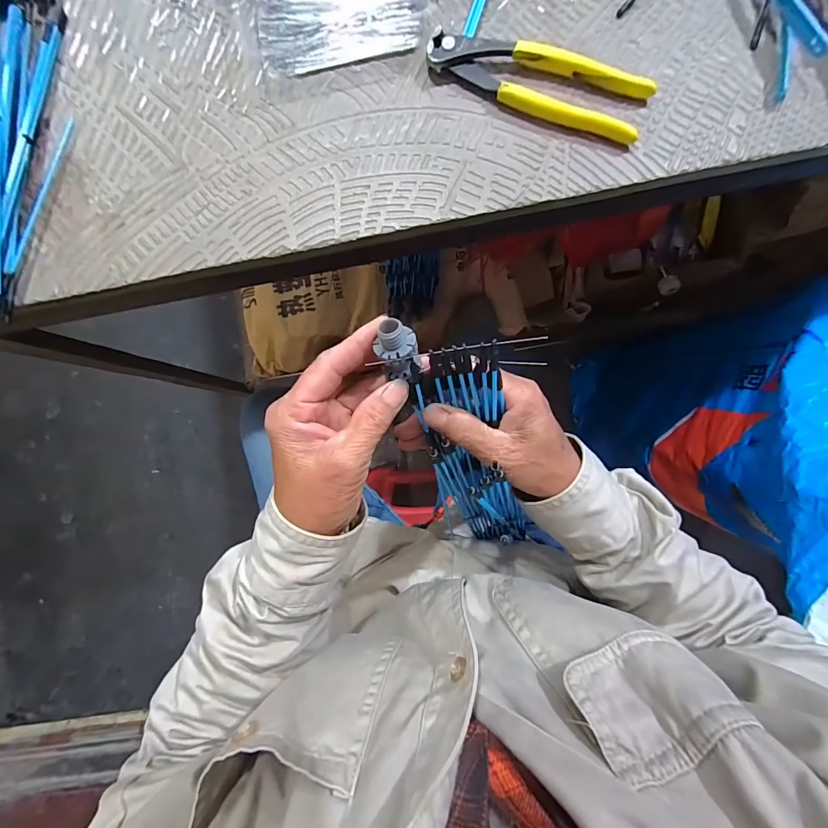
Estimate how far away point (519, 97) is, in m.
0.281
